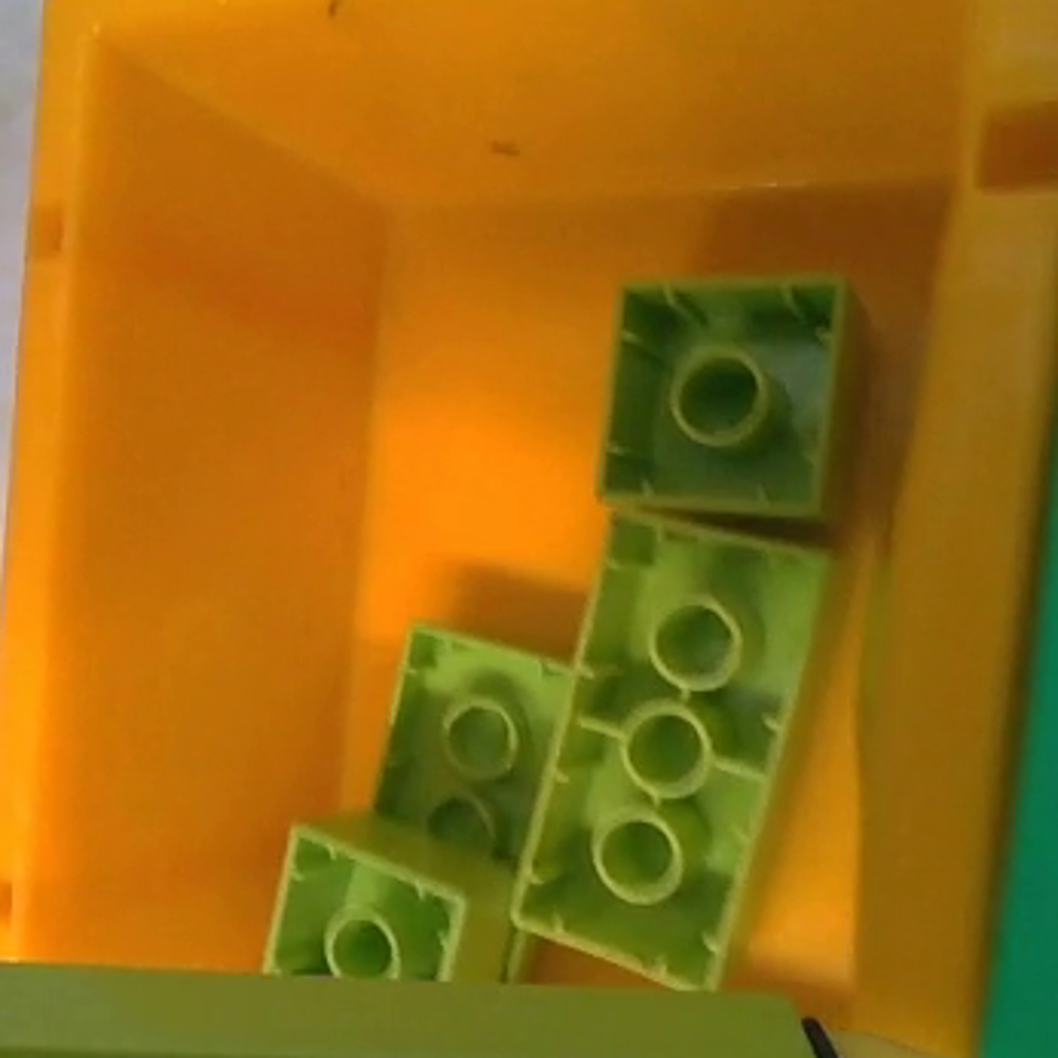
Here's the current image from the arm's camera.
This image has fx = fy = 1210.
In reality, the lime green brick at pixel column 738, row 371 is 32 millimeters wide.
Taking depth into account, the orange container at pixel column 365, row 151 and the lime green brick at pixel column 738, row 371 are 65 millimeters apart.
